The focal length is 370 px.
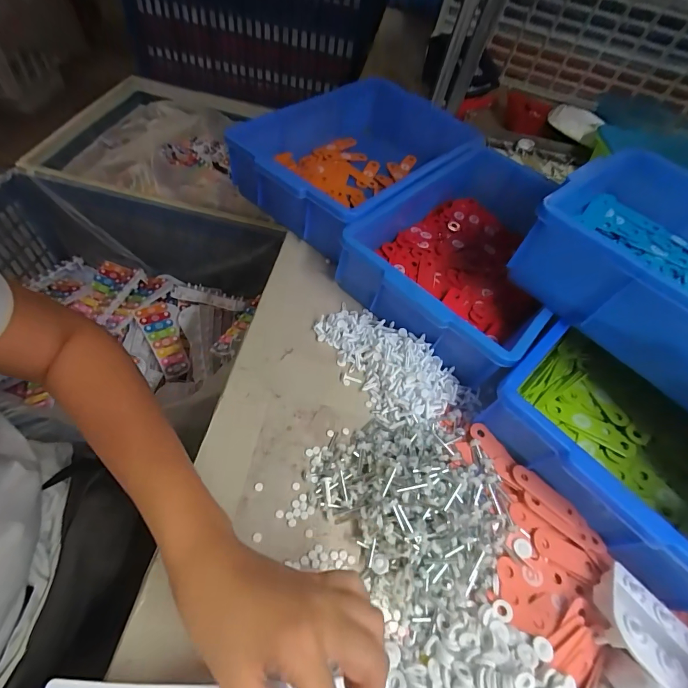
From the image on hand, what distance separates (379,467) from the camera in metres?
0.37

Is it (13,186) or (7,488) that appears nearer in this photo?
(7,488)

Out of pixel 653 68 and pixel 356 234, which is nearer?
pixel 356 234

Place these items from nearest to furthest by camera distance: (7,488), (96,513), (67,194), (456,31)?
(7,488), (96,513), (456,31), (67,194)

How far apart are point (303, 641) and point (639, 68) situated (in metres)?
1.37

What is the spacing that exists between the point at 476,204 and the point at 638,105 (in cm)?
78.5

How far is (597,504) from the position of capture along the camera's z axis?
346 mm

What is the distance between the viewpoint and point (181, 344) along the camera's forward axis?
3.256ft

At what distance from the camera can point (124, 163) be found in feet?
3.50

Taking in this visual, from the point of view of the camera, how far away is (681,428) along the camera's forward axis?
435 mm

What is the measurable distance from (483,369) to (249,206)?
857 mm

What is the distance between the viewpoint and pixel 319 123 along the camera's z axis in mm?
666

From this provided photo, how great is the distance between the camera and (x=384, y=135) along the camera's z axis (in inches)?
27.64

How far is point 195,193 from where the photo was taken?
106.1cm

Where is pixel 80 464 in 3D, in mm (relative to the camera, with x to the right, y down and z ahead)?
(-310, 141, 423)

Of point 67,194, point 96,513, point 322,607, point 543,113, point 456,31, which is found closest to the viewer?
point 322,607

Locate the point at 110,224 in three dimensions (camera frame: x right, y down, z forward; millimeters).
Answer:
(-656, -335, 1006)

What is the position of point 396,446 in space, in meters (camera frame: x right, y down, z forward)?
(0.052, 0.105, 0.386)

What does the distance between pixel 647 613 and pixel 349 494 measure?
0.26 metres

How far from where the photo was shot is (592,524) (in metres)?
0.38

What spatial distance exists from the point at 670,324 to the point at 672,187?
0.769ft

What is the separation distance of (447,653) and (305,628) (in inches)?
6.30

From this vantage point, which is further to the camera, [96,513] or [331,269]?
[331,269]
